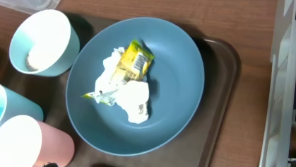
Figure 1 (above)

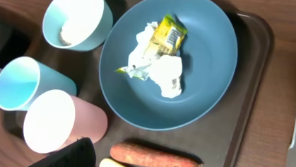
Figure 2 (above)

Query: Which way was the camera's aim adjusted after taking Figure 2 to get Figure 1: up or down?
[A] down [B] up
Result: B
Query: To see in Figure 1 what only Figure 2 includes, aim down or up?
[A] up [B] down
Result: B
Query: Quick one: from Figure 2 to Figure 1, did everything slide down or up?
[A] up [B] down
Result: B
